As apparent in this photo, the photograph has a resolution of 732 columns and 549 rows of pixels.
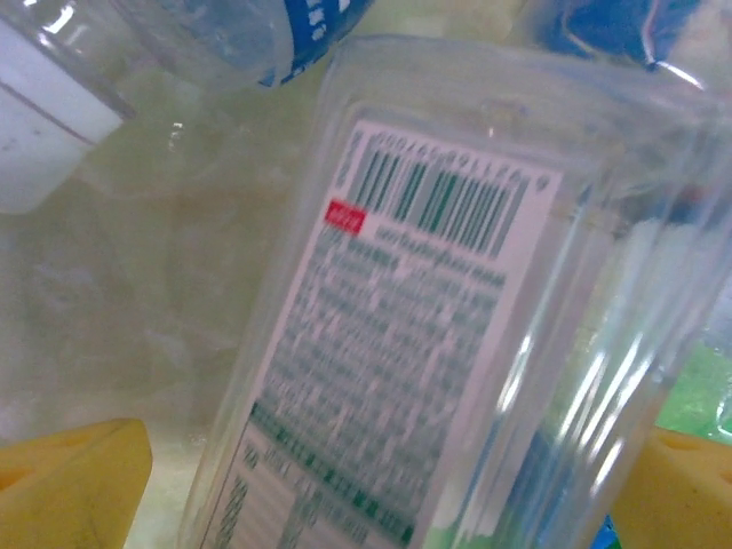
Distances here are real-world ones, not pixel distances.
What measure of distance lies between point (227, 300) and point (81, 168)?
0.132ft

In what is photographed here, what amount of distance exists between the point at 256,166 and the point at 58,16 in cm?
4.6

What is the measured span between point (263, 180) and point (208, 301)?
0.100ft

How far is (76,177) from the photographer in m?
0.092

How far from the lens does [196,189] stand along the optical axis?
3.88 inches

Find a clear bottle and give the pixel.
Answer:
[435, 343]

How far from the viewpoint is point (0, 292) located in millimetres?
92

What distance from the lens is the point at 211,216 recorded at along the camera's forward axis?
10.0cm

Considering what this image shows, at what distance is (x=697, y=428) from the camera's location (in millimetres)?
151

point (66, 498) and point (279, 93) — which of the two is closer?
point (66, 498)

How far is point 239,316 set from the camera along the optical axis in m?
0.105

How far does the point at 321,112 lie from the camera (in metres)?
0.103

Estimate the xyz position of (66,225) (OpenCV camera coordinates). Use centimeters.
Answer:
(-6.3, -1.0, 9.3)

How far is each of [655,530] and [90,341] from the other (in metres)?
0.116

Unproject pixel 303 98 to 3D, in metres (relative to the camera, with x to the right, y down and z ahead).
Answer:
(-0.014, -0.040, 0.102)

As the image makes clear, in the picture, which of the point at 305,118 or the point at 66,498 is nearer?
the point at 66,498

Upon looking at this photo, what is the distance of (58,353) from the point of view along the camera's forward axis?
9.6cm
